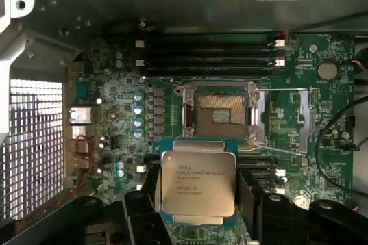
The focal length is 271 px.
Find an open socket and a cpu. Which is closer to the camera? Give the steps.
Open socket: at (221, 113), depth ≈ 29.5 cm
Cpu: at (196, 185), depth ≈ 14.2 cm
Depths: 14.2 < 29.5
Answer: cpu
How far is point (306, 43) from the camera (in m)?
0.292
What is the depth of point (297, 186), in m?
0.295
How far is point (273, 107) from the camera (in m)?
0.296
